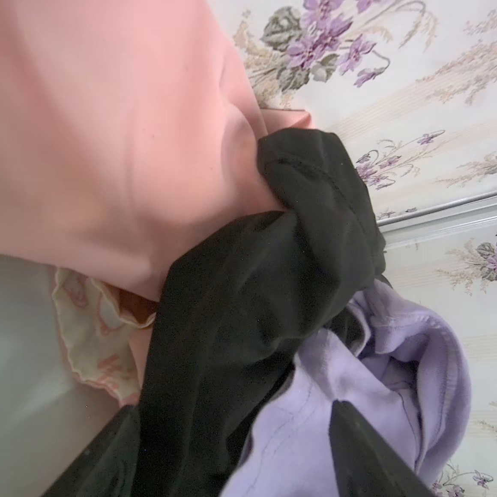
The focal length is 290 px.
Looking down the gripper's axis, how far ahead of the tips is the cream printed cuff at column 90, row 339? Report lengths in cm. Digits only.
3.0
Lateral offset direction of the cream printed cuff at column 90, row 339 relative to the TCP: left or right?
left
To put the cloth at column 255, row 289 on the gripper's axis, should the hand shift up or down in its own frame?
up
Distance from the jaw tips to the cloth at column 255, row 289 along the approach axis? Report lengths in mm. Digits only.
36
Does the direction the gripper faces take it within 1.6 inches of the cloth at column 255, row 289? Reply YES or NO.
YES
